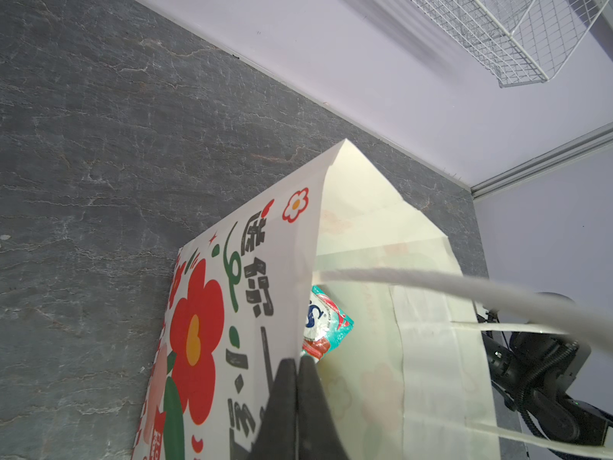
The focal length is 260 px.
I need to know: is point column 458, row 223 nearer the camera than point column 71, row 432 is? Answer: Nope
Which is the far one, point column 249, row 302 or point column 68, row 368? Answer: Point column 68, row 368
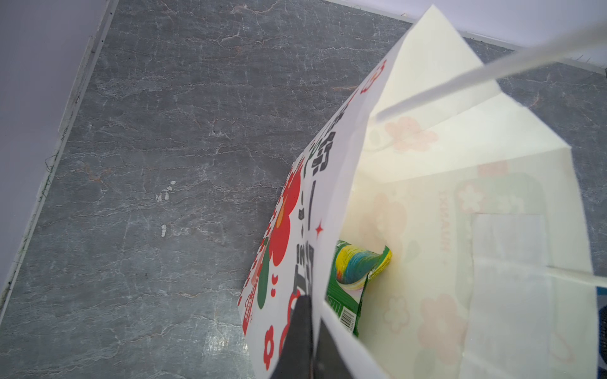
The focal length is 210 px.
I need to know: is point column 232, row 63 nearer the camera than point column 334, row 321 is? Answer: Nope
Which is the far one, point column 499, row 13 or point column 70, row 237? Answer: Point column 499, row 13
